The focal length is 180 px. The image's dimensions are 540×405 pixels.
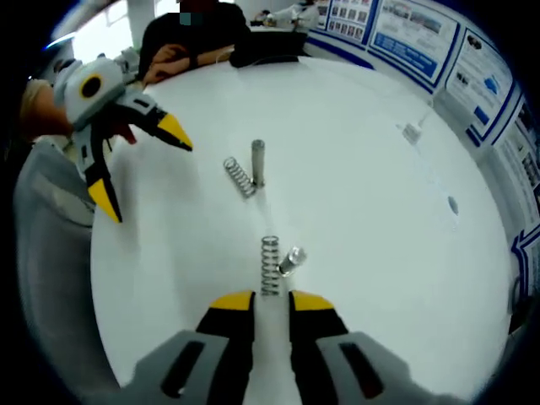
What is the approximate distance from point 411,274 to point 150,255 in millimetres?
290

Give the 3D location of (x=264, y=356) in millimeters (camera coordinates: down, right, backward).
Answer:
(127, -7, -113)

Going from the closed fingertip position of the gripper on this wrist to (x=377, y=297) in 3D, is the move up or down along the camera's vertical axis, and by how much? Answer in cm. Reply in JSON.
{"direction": "down", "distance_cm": 2.9}

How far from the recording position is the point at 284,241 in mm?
165

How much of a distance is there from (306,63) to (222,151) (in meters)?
0.506

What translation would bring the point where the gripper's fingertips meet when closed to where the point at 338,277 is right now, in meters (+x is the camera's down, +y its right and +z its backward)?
(0.003, 0.058, -0.026)

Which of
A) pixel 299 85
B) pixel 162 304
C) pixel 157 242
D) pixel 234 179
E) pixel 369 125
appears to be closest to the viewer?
pixel 162 304

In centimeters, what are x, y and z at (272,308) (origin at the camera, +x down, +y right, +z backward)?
(8.6, -0.1, -13.6)

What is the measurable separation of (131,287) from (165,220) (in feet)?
0.281

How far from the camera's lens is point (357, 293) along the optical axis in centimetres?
14.4

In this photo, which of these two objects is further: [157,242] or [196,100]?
[196,100]

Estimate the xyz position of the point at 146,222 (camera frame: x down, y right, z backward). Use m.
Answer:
(0.016, -0.142, -0.163)

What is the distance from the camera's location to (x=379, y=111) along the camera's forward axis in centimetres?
31.8

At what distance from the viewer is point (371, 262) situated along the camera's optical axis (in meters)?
0.159

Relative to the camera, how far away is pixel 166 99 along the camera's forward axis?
294mm

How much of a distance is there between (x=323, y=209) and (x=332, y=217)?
12 millimetres

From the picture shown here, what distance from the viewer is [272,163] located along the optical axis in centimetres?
20.9

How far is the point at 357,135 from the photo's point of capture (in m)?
0.256

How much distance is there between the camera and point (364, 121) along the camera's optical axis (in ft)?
0.924

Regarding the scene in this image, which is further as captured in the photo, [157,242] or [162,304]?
[157,242]

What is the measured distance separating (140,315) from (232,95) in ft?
1.232

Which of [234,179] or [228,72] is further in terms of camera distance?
[228,72]

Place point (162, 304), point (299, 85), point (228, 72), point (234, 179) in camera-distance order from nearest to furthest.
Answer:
point (162, 304) < point (234, 179) < point (299, 85) < point (228, 72)

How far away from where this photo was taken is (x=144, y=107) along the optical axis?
0.130 m

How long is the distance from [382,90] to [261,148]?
582mm

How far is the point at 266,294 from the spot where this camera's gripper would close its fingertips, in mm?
22

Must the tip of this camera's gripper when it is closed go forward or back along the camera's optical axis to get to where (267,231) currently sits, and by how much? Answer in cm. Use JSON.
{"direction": "forward", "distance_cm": 4.4}
